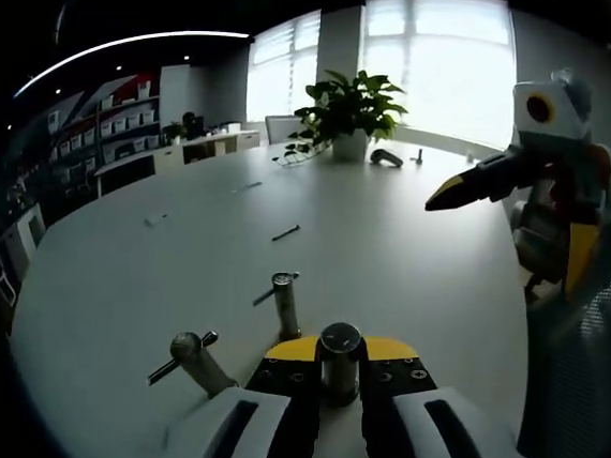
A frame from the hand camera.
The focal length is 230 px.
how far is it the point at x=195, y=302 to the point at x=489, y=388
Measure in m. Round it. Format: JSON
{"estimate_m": 0.28}
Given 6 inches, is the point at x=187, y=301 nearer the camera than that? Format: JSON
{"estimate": false}
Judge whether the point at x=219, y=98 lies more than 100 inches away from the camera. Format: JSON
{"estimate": true}
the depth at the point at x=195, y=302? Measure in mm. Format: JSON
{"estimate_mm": 207}
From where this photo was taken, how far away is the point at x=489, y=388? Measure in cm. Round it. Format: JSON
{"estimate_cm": 10}
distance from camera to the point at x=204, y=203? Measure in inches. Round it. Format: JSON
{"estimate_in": 18}
